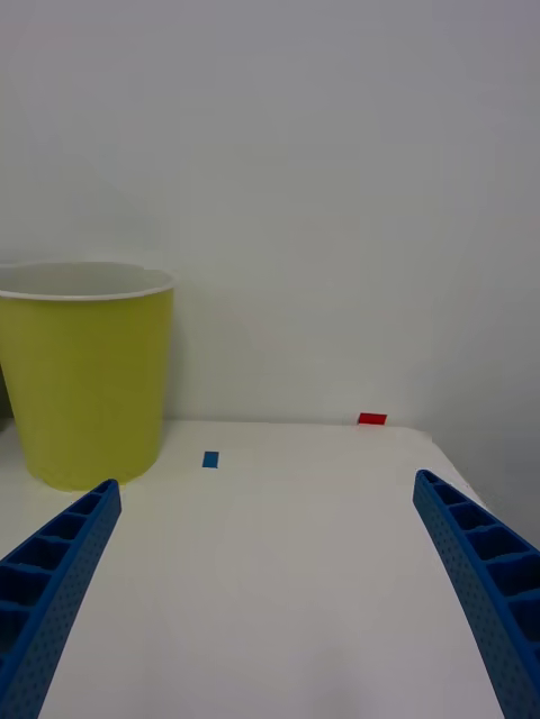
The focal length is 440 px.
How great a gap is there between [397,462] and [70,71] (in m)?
0.634

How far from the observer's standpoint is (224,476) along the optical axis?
548 mm

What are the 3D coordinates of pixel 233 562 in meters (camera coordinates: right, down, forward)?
(-0.030, 0.191, 0.421)

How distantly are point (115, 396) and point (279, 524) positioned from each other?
222 mm

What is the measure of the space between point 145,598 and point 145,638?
0.037 m

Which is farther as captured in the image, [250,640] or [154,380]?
[154,380]

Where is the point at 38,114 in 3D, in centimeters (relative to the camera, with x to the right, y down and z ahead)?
(-26.6, -29.3, 51.3)

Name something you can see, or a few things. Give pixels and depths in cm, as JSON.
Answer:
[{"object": "light green bin", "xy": [87, 382], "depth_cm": 44.2}]

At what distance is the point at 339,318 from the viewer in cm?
63.2

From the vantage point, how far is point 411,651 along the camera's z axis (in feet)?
1.145

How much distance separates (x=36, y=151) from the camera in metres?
0.528

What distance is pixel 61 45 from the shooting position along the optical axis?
490mm

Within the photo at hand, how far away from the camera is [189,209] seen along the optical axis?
0.564 meters

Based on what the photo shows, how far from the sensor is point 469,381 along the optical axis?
0.683m

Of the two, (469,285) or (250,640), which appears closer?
(250,640)

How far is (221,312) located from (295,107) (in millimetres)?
273

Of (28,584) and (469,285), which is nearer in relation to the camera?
(28,584)

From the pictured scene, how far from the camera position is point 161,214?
1.853ft
